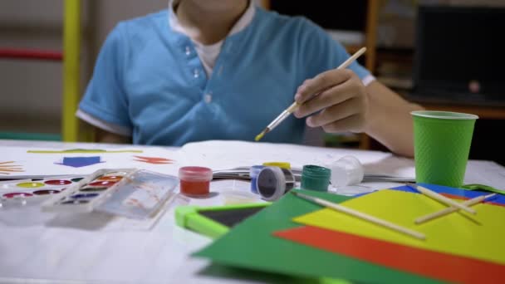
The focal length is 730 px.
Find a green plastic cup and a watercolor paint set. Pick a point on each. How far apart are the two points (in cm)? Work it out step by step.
Green plastic cup: pixel (442, 146), depth ≈ 84.8 cm
Watercolor paint set: pixel (116, 193), depth ≈ 72.3 cm
Difference across the image ≈ 35.7 cm
Depth difference = 84.8 − 72.3 = 12.5 cm
Straight-line distance = √(difference across the image² + depth difference²) = √(35.7² + 12.5²) = 37.8 cm
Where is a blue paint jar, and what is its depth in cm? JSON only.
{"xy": [274, 183], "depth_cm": 76.7}
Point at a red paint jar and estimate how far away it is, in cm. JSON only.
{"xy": [194, 181], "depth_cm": 78.2}
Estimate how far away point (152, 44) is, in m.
1.27
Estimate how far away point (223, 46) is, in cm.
121.5
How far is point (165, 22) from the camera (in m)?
1.28
